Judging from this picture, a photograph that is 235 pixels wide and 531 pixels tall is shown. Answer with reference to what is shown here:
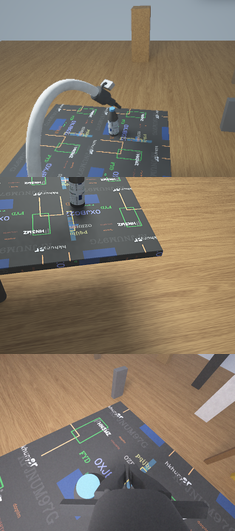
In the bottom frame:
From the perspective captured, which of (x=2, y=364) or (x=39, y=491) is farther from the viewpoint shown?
(x=2, y=364)

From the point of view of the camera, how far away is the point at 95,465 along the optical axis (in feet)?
1.084

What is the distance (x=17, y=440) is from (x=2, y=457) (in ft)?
3.576

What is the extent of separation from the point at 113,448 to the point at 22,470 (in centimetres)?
26.9

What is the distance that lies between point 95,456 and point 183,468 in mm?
308

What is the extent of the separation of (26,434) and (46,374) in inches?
45.99

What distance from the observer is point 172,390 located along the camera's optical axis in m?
1.998

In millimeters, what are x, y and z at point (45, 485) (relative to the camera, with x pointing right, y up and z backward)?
(-197, -117, -285)

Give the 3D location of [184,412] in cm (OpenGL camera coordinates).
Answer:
(111.1, 49.3, -172.6)

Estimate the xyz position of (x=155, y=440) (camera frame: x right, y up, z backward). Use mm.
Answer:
(151, 8, -411)

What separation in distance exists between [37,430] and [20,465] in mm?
1118

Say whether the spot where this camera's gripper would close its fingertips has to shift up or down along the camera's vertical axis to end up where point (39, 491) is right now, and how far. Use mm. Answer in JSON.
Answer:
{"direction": "down", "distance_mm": 96}

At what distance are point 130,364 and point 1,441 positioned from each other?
254.8cm

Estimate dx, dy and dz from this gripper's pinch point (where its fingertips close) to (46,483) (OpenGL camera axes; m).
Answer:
(-0.208, -0.078, -0.158)

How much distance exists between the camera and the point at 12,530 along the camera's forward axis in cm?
23.4

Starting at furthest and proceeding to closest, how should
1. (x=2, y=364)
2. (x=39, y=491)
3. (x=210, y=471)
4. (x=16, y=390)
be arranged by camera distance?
(x=2, y=364), (x=16, y=390), (x=210, y=471), (x=39, y=491)

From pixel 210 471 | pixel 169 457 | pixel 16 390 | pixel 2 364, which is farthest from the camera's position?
pixel 2 364

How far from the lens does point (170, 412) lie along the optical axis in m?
1.672

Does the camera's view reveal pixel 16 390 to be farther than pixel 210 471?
Yes

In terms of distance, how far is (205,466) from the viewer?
1.266m

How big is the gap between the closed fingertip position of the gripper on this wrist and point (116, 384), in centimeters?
156.9

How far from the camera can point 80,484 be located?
5.33 inches

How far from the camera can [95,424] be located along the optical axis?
410 mm

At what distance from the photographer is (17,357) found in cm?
184.6

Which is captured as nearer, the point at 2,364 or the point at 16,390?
the point at 16,390

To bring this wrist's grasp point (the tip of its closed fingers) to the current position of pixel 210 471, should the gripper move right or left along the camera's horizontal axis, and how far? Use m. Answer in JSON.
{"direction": "right", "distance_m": 1.096}

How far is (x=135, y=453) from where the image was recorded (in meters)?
0.371
